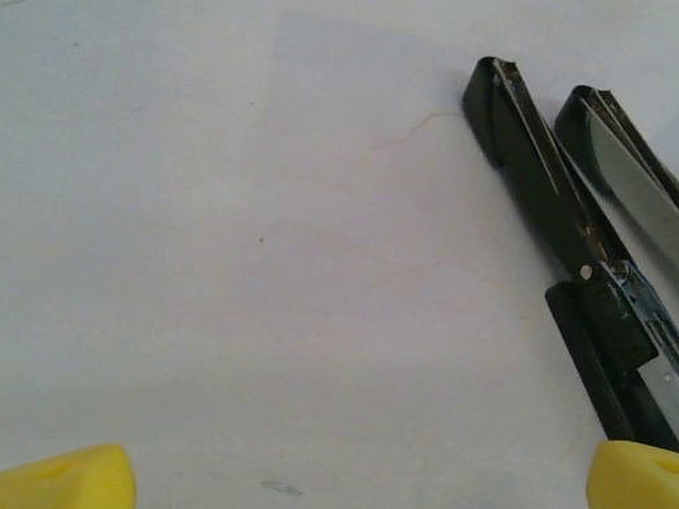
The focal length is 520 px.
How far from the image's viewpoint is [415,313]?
20.4cm

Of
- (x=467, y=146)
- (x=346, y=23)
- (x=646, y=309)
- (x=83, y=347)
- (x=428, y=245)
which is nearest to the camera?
(x=83, y=347)

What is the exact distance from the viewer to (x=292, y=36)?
0.981 ft

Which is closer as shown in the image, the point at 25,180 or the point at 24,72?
the point at 25,180

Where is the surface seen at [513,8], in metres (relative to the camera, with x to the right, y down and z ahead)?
(0.133, -0.187, 0.395)

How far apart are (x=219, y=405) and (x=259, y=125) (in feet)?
0.450

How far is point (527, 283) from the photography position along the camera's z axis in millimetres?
228

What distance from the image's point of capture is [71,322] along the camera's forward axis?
0.169 meters

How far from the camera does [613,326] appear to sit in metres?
0.198

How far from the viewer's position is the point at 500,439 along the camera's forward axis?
0.590 feet

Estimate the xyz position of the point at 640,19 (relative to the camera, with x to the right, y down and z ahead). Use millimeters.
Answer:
(262, -205, 450)

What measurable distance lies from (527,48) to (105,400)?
13.58 inches

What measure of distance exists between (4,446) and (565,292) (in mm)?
208

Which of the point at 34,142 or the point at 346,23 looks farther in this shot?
the point at 346,23

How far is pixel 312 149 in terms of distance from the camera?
246mm

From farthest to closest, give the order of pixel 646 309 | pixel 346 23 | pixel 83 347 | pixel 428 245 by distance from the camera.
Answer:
pixel 346 23 → pixel 428 245 → pixel 646 309 → pixel 83 347

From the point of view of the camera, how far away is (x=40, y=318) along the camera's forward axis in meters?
0.167

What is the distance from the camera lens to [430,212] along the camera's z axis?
24.0cm

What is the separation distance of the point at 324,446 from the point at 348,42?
236 millimetres

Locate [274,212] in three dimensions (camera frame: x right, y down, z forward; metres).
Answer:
(-0.027, -0.017, 0.218)

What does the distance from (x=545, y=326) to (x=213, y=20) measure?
23.4cm

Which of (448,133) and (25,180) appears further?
(448,133)

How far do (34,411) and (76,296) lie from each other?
40 millimetres
